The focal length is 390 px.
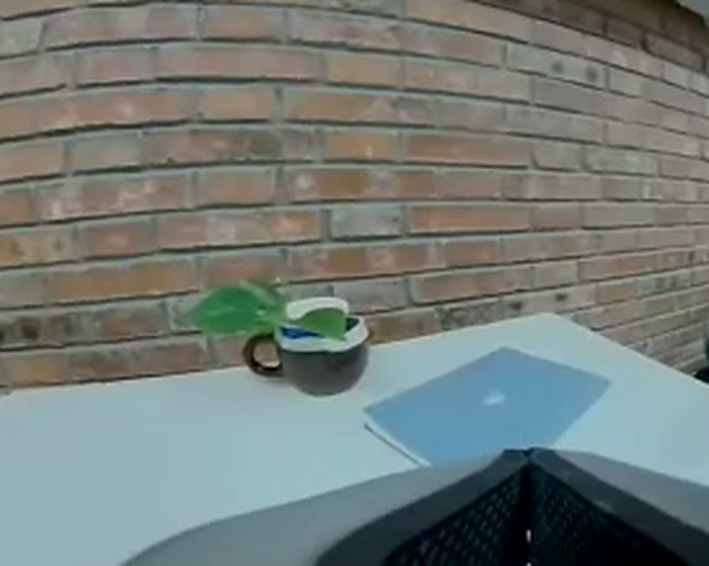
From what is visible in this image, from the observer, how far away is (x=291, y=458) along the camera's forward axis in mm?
340

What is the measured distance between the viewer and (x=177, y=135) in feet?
1.869

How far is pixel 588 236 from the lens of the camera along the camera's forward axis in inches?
27.31

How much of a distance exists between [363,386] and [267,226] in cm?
28.9

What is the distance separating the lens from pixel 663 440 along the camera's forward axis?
25.0 centimetres

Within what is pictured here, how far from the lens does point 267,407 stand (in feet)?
1.414

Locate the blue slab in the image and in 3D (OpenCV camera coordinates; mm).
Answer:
[487, 401], at (122, 118, 360)

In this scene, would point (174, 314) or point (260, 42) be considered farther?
point (174, 314)

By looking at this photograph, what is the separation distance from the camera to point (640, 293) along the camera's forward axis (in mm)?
748

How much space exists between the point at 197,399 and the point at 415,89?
0.523 m

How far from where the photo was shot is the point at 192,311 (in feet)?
1.351

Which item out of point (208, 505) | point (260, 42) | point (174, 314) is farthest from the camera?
point (174, 314)

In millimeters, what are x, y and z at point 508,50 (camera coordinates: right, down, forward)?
(240, -418, 592)

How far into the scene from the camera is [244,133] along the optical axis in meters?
0.580

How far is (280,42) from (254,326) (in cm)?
41.7

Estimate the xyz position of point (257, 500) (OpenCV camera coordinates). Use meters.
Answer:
(-0.081, 0.159, 0.296)

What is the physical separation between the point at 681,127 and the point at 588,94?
1.056 ft

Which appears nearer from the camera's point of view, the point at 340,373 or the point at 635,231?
the point at 340,373
